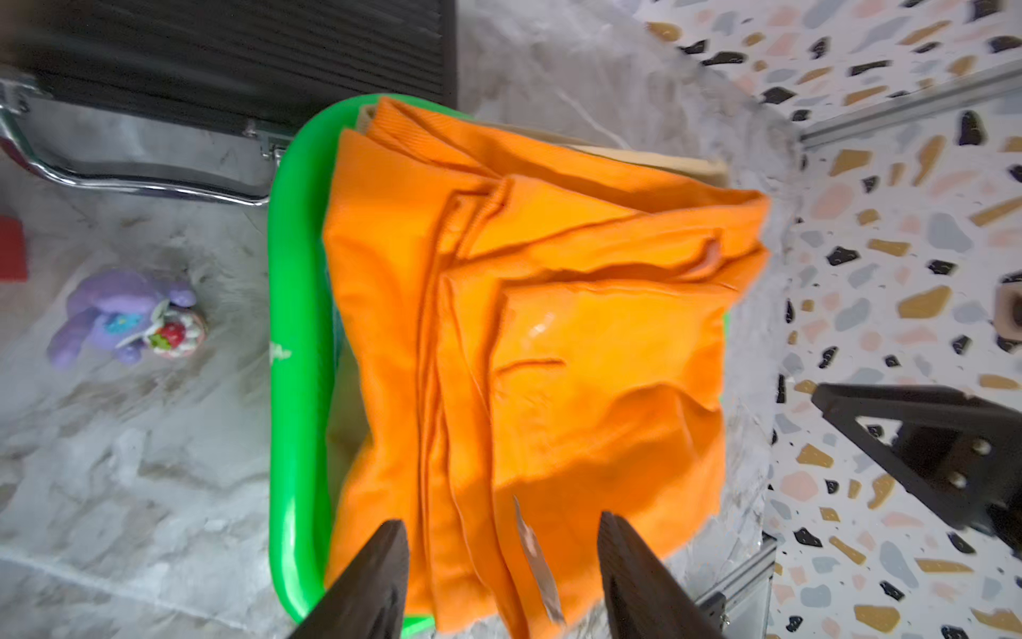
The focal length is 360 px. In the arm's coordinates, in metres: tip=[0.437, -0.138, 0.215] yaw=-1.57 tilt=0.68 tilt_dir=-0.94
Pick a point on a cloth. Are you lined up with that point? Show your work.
Cloth: at (541, 273)
Spot straight below the gripper: (409, 430)
Error right in the image ≈ 0.066 m
Error up in the image ≈ 0.066 m
Image right, in the arm's axes = (cos(yaw), sin(yaw)) = (cos(-1.57), sin(-1.57)) = (0.001, -1.000)
Image up, in the arm's axes = (-sin(yaw), cos(yaw)) = (1.000, 0.001)
Move = error right × image right + error up × image up = 0.066 × (0.001, -1.000) + 0.066 × (1.000, 0.001) = (0.066, -0.066) m
Target = tip + move = (0.437, -0.138) + (0.066, -0.066) = (0.503, -0.204) m
Length of the move = √(0.066² + (-0.066)²) = 0.093 m
Lined up (within 0.02 m)? 0.093 ≥ 0.02, so no
